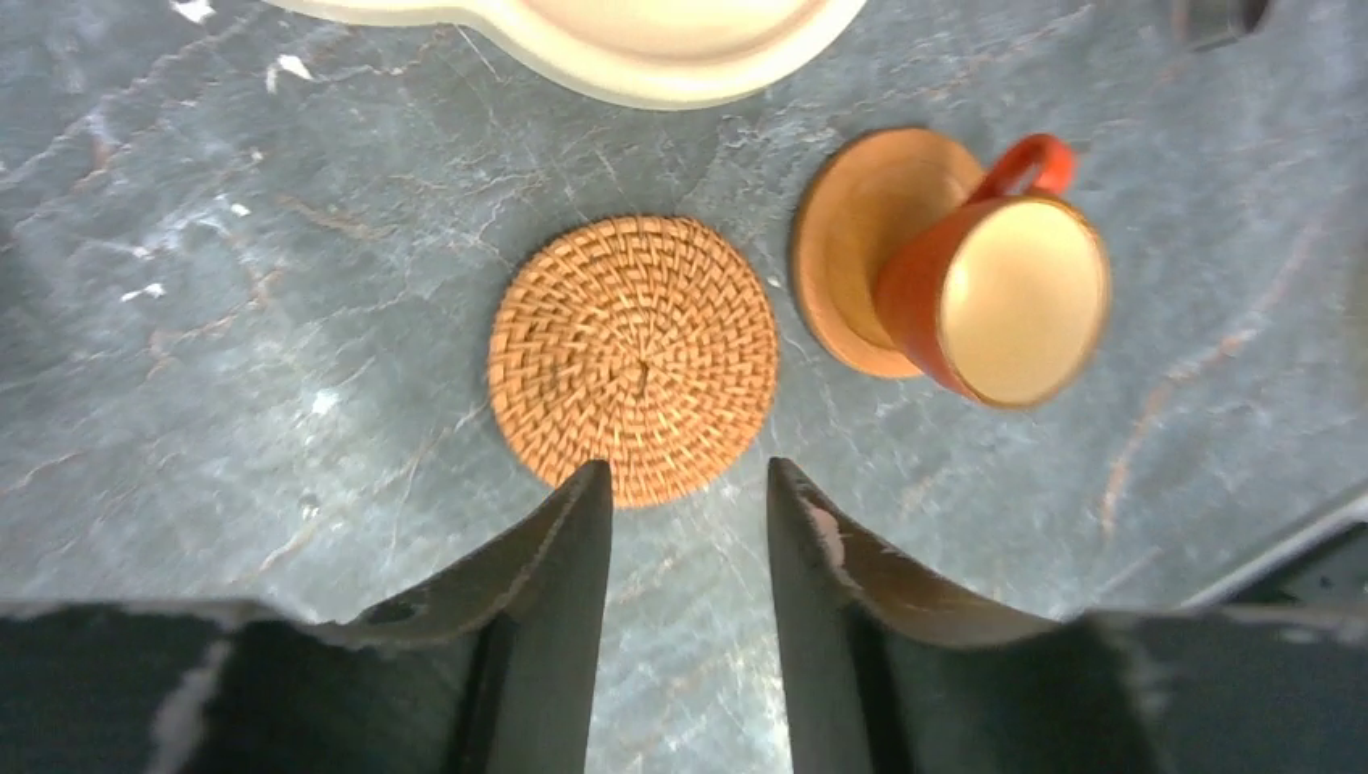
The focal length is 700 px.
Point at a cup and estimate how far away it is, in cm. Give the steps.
Pixel: (994, 286)
Edges: (923, 370), (1087, 223)
Span in pixels = √((1087 - 923)² + (370 - 223)²) = 220 px
True span ≈ 6.6 cm
Distance = focal length × true span / span in pixels = 700 × 6.6 / 220 = 21.0 cm
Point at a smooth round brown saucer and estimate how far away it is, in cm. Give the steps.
Pixel: (904, 173)
Edges: (837, 359), (911, 128)
Span in pixels = √((911 - 837)² + (359 - 128)²) = 243 px
True span ≈ 8.6 cm
Distance = focal length × true span / span in pixels = 700 × 8.6 / 243 = 24.8 cm
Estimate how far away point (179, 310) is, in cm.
19.3
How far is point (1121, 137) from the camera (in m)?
0.285
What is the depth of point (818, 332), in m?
0.250
